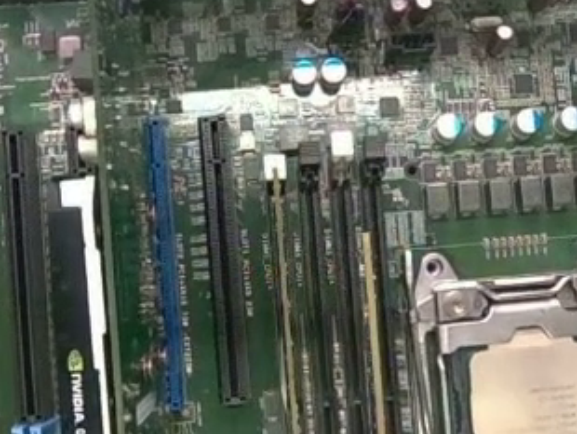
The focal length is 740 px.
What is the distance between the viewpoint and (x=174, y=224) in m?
0.241

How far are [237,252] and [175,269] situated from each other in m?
0.020

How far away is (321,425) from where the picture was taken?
0.234m

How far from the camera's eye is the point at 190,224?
24.1cm

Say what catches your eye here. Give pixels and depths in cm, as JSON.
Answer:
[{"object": "processor socket", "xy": [536, 410], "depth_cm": 22.9}]

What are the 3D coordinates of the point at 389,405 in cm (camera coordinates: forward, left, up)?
(23.2, -3.3, -6.0)

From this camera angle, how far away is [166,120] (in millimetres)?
243

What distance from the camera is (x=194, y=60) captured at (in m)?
0.245

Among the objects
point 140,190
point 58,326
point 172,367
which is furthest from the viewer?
point 172,367

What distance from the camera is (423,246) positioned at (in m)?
0.240

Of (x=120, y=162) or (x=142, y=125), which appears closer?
(x=120, y=162)

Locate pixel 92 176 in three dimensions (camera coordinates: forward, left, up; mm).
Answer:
(179, 46, 10)

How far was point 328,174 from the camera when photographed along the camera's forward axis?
0.237 m

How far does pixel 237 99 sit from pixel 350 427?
112mm

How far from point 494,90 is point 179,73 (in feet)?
0.343

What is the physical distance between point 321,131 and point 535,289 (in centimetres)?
8.7

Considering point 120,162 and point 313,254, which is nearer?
point 120,162

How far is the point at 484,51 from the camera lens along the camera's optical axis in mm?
246
